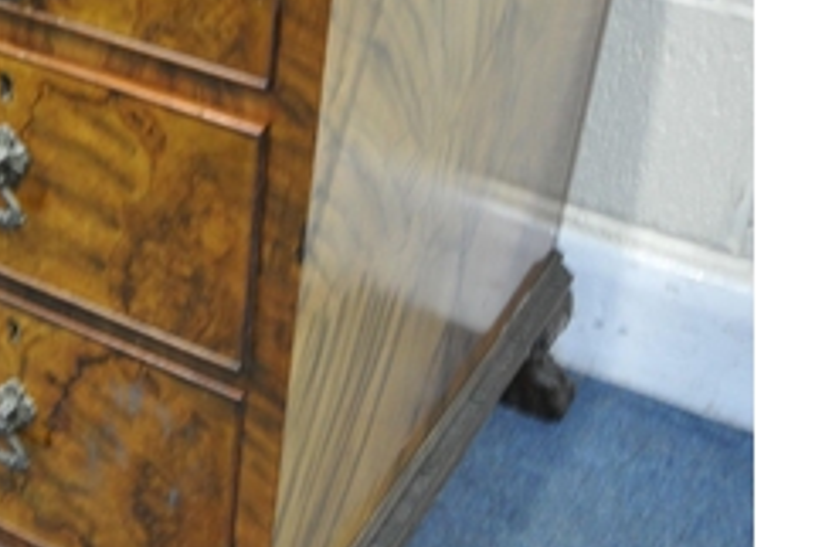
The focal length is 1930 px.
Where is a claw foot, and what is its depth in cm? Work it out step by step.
Location: (545, 375)
Endpoints: (531, 416), (568, 297)
Apparent size = sqrt((568 - 531)**2 + (416 - 297)**2) = 125 px
Real size ~ 11.4 cm
Distance from the camera = focal length * real size / apparent size = 1930 * 11.4 / 125 = 176.0 cm
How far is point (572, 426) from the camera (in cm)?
178.8
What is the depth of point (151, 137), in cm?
114.9
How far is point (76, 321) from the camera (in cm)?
124.8
